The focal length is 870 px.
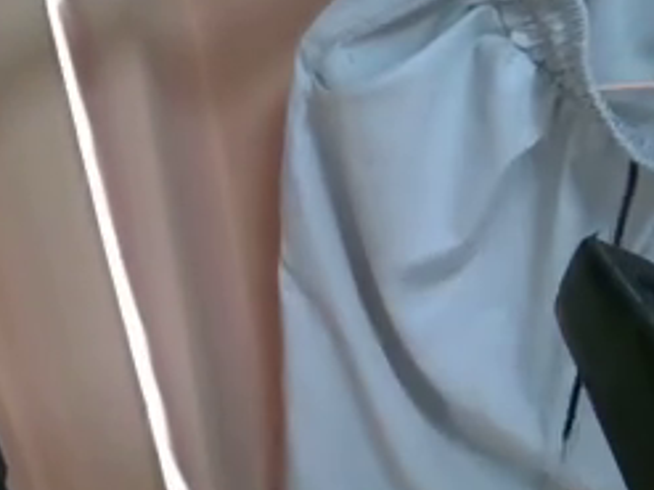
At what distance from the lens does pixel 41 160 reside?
59.4 cm

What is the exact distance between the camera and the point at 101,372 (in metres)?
0.710

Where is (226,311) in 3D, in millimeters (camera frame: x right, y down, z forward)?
(-89, 58, 743)

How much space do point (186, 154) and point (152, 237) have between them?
2.67 inches

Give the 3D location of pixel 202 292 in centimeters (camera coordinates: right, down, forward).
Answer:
(-10.6, 4.1, 71.6)

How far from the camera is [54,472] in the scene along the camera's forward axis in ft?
2.530

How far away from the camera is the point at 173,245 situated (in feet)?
2.171

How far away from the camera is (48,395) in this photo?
71.6 cm

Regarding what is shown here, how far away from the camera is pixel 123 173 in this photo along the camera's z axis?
61.5 centimetres

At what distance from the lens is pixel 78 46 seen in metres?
0.562

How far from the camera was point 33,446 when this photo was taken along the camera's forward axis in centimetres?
74.9

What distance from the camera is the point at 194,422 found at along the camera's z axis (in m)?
0.770

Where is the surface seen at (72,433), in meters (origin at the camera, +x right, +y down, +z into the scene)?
(-0.230, 0.170, 0.743)
